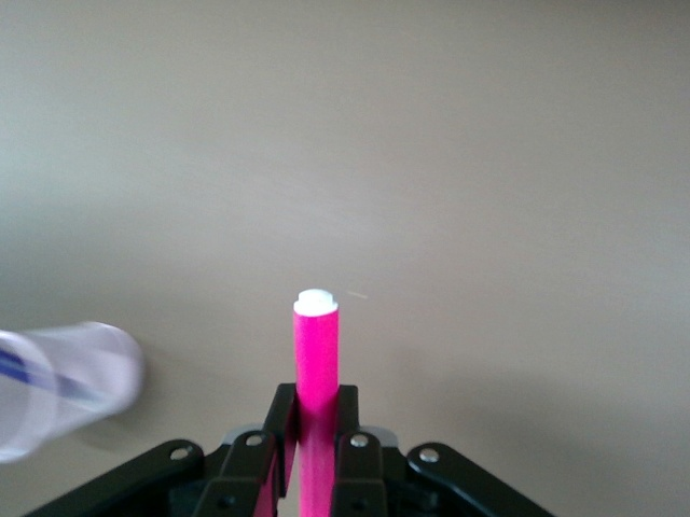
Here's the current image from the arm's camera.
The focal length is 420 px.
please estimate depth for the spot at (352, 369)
34.3 cm

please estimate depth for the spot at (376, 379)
33.9 cm

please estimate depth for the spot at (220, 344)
36.7 cm

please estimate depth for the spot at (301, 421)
14.4 cm

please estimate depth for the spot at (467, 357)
32.6 cm

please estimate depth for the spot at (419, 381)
33.2 cm

